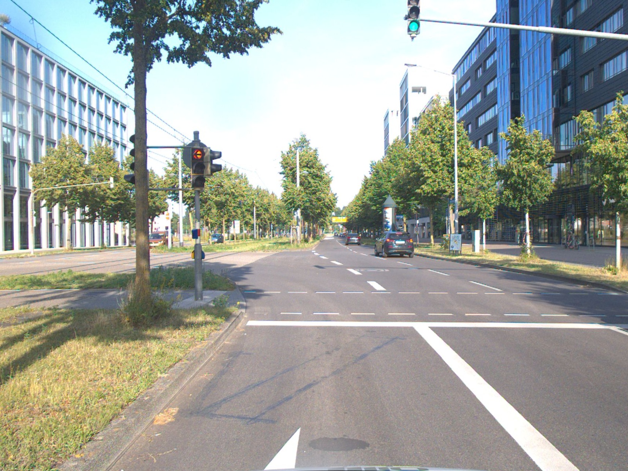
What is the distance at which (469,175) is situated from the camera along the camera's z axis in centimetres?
4358

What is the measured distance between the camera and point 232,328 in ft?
30.6

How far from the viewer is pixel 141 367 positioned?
20.9 ft

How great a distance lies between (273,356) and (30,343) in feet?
10.4

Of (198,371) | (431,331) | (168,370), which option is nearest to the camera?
(168,370)

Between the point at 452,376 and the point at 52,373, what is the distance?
3982 mm

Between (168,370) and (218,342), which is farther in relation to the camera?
(218,342)

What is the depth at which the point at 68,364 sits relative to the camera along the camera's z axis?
22.0 feet

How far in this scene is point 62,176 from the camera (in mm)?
63061

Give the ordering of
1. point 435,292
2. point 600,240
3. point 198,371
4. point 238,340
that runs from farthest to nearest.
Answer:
1. point 600,240
2. point 435,292
3. point 238,340
4. point 198,371

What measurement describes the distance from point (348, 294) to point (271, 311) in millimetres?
3454

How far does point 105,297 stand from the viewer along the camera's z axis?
47.1 ft

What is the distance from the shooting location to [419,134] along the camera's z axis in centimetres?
4531

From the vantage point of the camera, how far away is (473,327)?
10.2 metres

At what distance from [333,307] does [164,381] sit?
23.5ft

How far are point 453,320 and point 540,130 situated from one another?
19.3m

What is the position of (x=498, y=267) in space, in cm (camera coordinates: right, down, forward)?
(757, 124, 2565)

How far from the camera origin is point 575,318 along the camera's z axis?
11.2m

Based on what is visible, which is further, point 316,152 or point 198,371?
point 316,152

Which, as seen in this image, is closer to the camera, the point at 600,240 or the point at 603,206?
the point at 603,206

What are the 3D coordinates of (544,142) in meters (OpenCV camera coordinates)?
(10.24, -3.93, 27.74)

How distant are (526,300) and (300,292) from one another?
5.45m

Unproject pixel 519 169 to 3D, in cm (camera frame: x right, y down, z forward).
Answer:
(887, -273, 2705)
